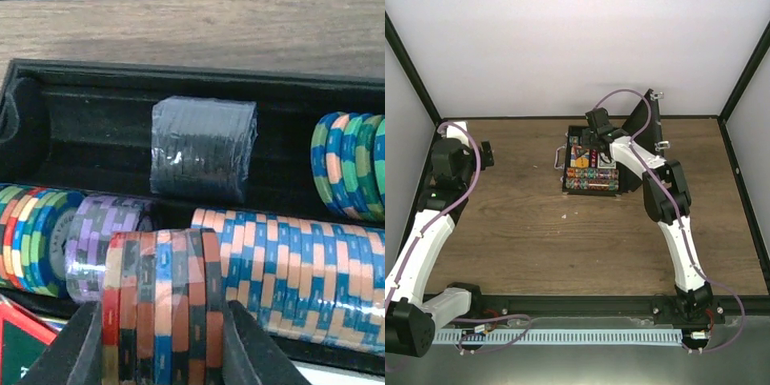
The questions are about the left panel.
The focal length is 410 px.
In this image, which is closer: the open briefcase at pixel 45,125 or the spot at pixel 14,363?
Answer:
The spot at pixel 14,363.
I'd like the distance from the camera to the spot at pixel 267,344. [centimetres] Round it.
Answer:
7 cm.
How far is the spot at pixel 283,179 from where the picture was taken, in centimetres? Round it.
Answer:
17 cm.
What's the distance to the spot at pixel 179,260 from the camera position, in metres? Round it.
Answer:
0.09 m.
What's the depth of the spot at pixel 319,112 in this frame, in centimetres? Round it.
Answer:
17 cm.
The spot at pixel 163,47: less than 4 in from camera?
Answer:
Nope.
